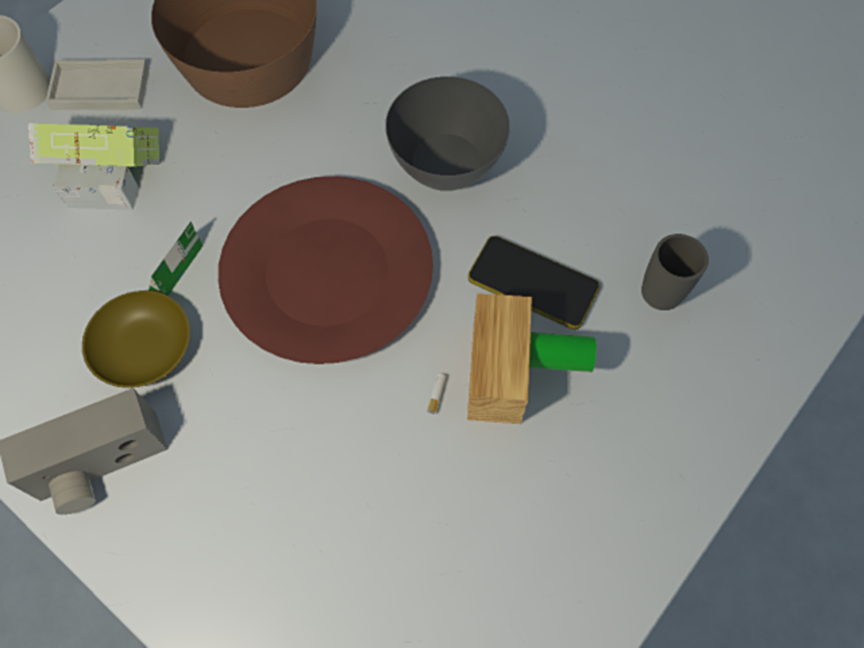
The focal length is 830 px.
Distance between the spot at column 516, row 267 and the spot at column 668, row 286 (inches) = 6.9
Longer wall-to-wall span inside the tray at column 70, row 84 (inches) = 4.3
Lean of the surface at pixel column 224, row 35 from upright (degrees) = 90
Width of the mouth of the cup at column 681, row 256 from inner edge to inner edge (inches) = 2.0
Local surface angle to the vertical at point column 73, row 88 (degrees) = 90
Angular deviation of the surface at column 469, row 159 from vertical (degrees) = 90
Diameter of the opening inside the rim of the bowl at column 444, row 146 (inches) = 5.6
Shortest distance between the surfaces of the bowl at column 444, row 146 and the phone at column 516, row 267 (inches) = 2.6
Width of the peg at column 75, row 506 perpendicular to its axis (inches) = 1.5
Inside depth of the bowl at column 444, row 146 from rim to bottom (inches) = 2.8
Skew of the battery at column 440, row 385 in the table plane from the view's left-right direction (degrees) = 75
